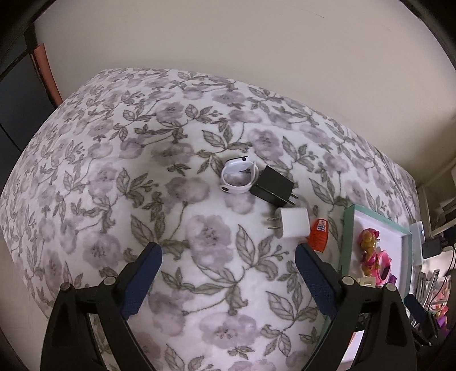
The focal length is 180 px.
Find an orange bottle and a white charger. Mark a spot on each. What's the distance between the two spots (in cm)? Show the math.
Orange bottle: at (320, 235), depth ≈ 22.1 cm
White charger: at (292, 227), depth ≈ 21.6 cm
Offset across the image ≈ 5.0 cm
Depth offset = 22.1 - 21.6 = 0.5 cm
Straight-line distance = sqrt(offset across the image^2 + depth offset^2) = sqrt(5.0^2 + 0.5^2) = 5.0 cm
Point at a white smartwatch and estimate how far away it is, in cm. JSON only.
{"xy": [238, 176], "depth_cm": 27.1}
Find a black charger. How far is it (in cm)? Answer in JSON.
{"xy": [273, 185], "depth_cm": 23.8}
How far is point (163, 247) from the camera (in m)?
0.215
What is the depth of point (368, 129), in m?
0.347
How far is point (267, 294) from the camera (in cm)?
20.0
